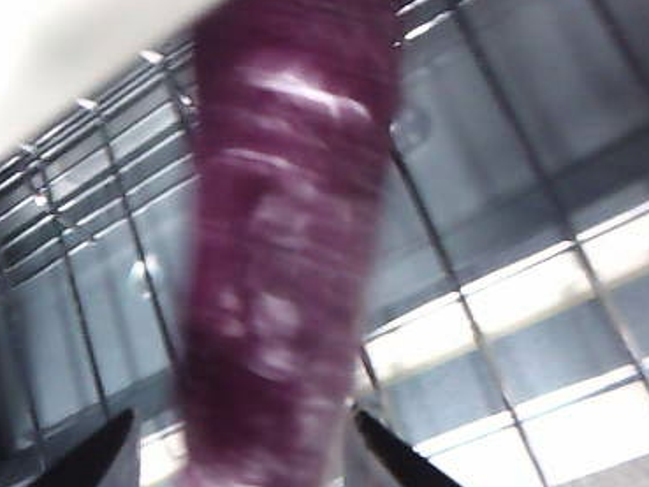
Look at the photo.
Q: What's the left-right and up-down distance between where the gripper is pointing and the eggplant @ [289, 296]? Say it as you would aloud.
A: right one centimetre, up two centimetres
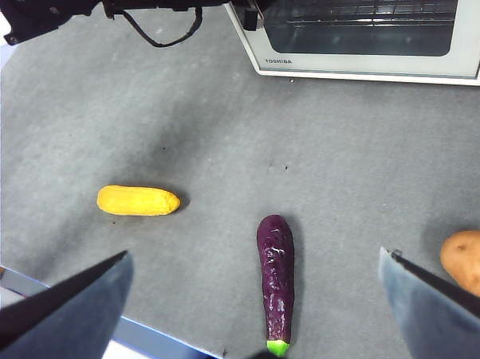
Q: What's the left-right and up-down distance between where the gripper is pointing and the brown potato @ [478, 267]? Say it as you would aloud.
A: right twenty centimetres, down twelve centimetres
